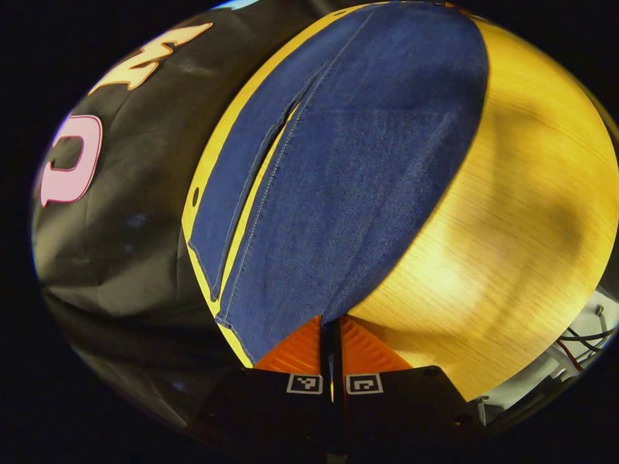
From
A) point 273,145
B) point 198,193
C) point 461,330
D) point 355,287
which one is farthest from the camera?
point 198,193

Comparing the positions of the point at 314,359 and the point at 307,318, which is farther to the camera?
the point at 307,318

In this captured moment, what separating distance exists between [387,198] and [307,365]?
10.9 centimetres

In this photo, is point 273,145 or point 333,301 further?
point 273,145

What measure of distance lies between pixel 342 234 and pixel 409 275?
54 mm

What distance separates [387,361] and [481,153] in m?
0.129

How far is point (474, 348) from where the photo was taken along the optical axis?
65mm

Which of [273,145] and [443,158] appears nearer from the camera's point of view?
[443,158]

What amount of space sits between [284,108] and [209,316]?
2.495ft

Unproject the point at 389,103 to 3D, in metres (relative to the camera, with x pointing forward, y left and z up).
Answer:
(0.114, -0.054, 0.108)

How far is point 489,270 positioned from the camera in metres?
0.069

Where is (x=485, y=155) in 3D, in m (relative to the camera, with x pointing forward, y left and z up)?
(0.072, -0.091, 0.048)

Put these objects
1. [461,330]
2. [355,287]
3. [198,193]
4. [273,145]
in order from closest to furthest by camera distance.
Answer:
[461,330], [355,287], [273,145], [198,193]

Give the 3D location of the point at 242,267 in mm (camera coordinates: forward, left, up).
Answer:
(238, 82, -48)

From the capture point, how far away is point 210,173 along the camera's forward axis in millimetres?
422

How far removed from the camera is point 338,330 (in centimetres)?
10.7

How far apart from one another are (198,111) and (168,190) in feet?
0.913

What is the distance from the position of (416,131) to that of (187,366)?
26.08 inches

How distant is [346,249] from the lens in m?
0.133

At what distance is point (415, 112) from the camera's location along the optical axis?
9.9 cm

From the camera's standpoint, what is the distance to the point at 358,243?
4.95 inches

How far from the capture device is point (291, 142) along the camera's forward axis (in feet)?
0.633

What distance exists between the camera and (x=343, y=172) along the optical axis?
0.140 metres
